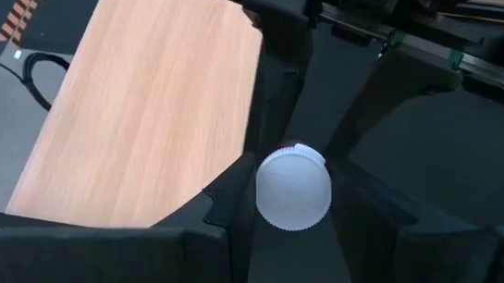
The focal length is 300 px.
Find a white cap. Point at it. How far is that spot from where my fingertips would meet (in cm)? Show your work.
Where the fingertips would meet: at (292, 171), depth ~ 11.0 cm
White cap: at (292, 173), depth ~ 8.9 cm
Ahead = object depth - fingertip depth = 8.9 - 11.0 = -2.1 cm
Right of the fingertips ~ -0.2 cm
Down from the fingertips ~ -0.3 cm
Distance = sqrt(ahead**2 + right**2 + down**2) = sqrt((-2.1)**2 + (-0.2)**2 + (-0.3)**2) = 2.1 cm
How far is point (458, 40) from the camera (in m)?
0.113
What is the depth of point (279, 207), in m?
0.090
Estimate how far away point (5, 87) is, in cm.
140.0
